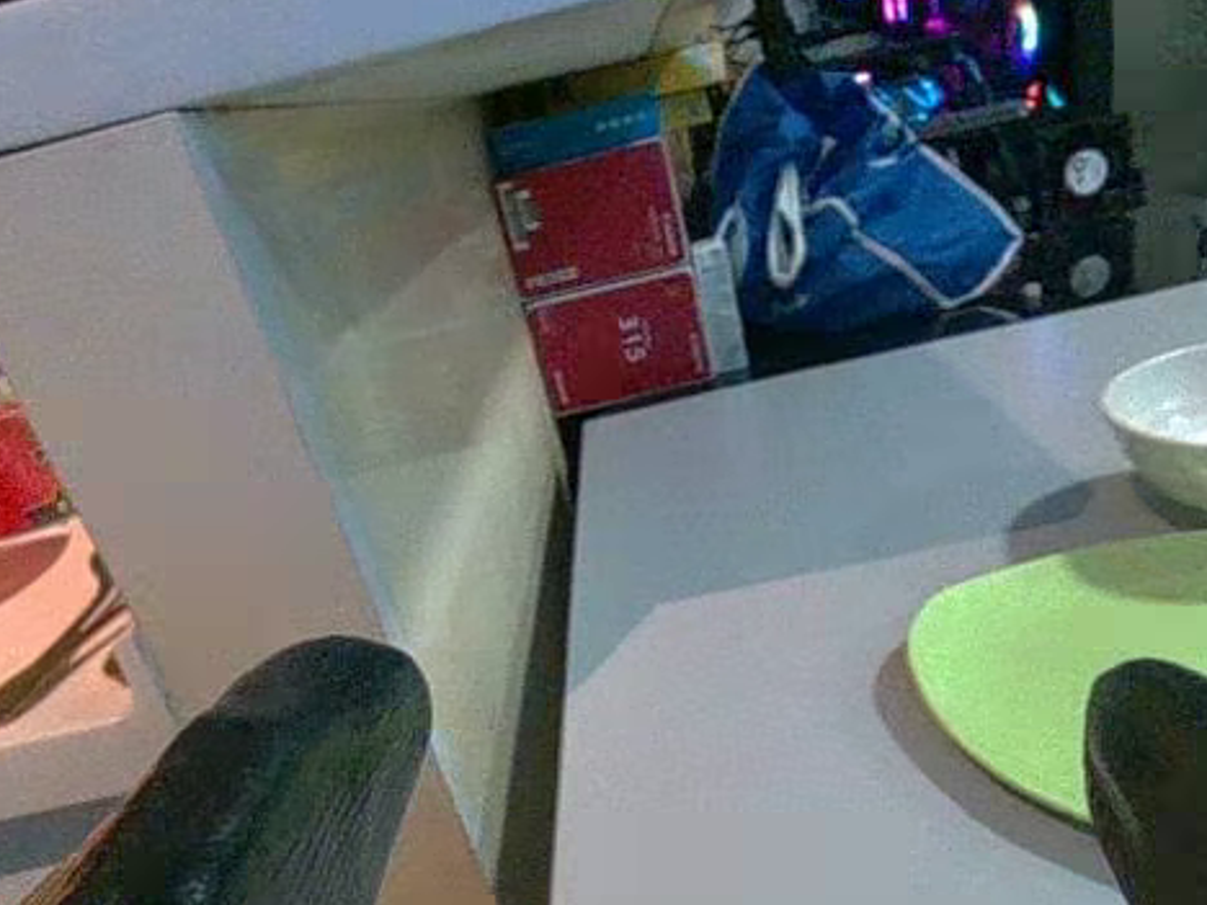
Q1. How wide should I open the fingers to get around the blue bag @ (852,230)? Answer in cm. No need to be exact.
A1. roughly 26 cm

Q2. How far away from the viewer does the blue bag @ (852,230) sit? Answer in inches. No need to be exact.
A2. roughly 38 in

